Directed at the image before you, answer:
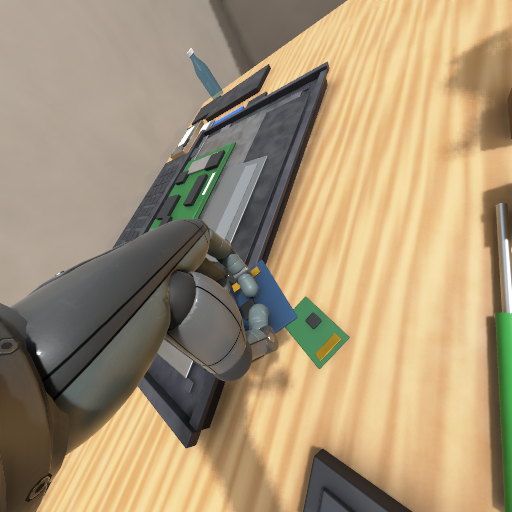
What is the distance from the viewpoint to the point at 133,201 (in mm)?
1049

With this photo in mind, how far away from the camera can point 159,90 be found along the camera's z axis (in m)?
1.111

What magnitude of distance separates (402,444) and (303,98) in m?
0.654

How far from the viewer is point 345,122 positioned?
1.358 ft

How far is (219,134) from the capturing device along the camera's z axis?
0.715 m

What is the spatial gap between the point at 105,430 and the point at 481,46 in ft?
3.222

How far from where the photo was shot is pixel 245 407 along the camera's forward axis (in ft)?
0.871

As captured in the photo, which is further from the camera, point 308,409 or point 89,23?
point 89,23

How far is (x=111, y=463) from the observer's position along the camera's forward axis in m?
0.350

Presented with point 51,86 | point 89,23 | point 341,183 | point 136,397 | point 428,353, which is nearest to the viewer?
point 428,353

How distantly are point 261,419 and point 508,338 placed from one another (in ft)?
0.864

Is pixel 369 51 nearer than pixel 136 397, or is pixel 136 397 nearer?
pixel 136 397

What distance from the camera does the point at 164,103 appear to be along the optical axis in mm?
1137

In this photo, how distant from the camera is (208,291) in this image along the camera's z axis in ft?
0.293

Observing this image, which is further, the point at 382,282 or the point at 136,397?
the point at 136,397

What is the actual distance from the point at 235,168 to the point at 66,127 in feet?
2.931

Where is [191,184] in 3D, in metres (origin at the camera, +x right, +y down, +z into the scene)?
(-0.210, -0.232, 0.624)

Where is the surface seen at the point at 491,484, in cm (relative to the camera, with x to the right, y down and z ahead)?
(17.7, 17.1, 14.4)

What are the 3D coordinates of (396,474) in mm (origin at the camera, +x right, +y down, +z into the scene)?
(124, 194, 170)

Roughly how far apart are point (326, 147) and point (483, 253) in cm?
32.3

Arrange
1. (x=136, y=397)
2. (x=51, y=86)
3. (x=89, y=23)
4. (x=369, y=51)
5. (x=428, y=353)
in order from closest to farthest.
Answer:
(x=428, y=353) < (x=136, y=397) < (x=369, y=51) < (x=51, y=86) < (x=89, y=23)

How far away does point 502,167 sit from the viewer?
0.227 m

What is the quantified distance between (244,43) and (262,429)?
2.343 metres
